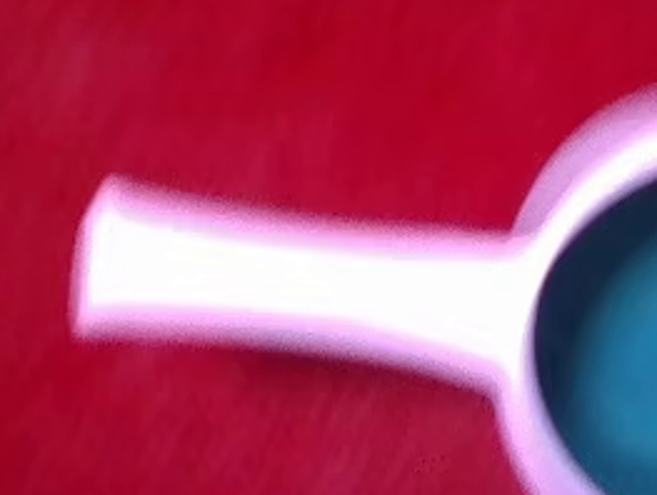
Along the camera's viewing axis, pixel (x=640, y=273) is 305 millimeters out.
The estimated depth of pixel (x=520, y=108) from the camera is 299 millimeters.
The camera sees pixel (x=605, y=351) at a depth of 309 millimeters.
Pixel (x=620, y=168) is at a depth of 244 millimeters.
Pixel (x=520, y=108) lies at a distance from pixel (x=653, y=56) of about 27 millimeters.
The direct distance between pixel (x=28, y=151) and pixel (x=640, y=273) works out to 125 millimeters.
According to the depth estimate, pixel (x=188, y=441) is 322 millimeters from the camera.
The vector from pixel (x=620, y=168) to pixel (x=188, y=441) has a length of 121 millimeters.
